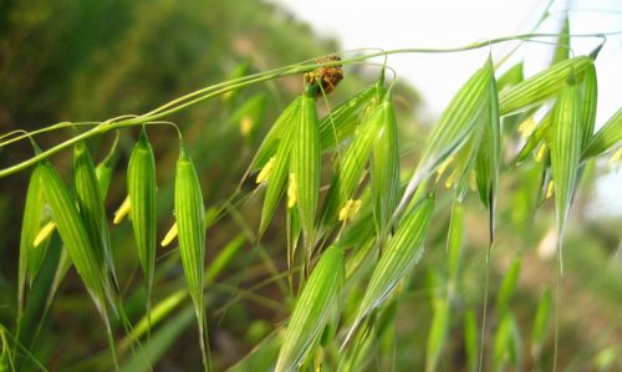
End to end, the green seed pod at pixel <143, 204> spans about 0.9 inches.
